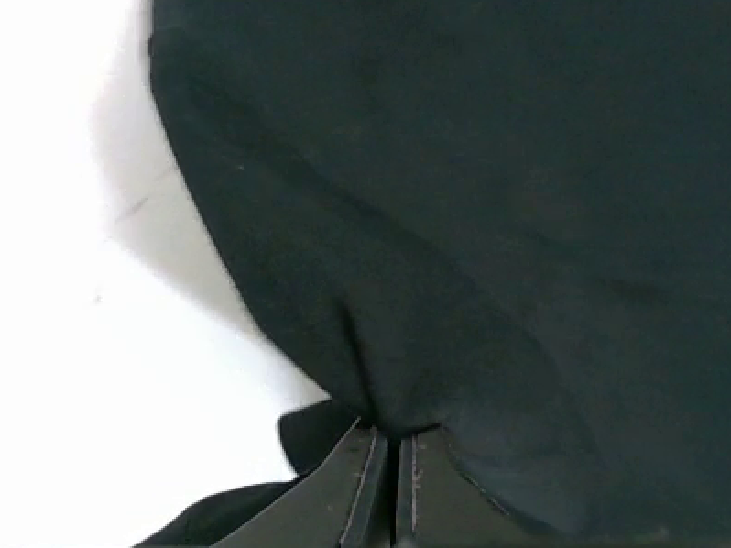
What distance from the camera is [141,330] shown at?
0.255m

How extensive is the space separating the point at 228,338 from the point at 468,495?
0.179 meters

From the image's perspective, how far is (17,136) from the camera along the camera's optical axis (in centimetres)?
24.4

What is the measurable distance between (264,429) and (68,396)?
0.068 metres

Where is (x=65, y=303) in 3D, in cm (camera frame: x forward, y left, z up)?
(25.0, 10.1, -1.1)

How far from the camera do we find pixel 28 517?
251mm

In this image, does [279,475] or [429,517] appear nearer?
[429,517]

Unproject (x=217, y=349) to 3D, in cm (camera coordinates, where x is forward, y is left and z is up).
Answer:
(26.0, 5.3, -2.7)

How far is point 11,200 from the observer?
24.5 centimetres

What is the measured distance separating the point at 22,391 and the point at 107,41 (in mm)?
119

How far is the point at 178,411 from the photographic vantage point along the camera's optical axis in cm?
25.9

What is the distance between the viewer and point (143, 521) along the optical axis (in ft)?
0.849

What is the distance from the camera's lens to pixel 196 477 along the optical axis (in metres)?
0.262

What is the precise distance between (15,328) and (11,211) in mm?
39

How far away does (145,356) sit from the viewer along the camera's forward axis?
0.256 meters

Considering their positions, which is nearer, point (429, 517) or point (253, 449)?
point (429, 517)

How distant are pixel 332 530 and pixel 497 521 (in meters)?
0.020

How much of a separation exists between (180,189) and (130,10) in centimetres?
5.8

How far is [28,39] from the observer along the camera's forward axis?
0.797ft

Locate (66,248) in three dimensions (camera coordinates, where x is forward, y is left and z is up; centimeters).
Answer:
(24.9, 9.9, 0.8)
